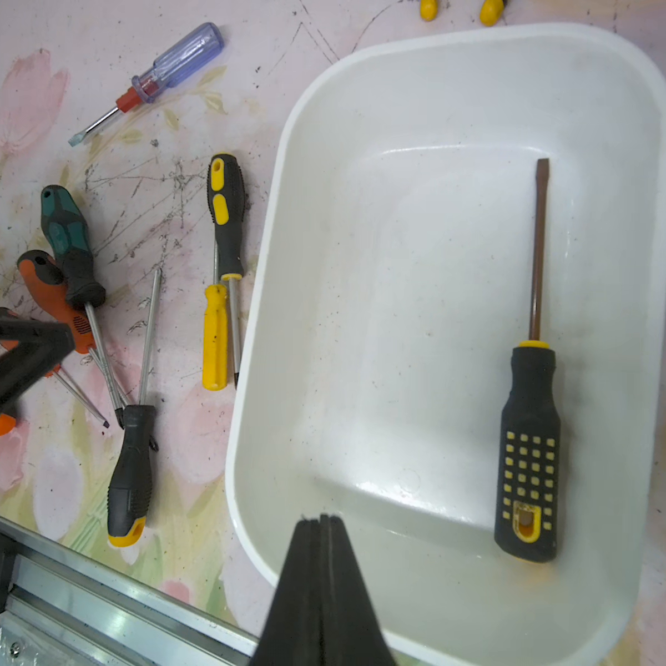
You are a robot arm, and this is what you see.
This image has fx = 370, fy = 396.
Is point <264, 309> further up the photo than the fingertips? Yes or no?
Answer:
Yes.
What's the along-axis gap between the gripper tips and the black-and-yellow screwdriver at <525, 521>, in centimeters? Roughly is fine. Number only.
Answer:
5
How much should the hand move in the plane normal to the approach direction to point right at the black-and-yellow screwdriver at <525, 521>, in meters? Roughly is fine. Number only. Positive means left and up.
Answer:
(-0.09, -0.06)
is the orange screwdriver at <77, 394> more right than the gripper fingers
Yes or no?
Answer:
No.
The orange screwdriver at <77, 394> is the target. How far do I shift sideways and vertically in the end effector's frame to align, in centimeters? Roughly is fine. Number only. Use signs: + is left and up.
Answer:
(20, -10)
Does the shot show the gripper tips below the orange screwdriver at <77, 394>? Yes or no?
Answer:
Yes.
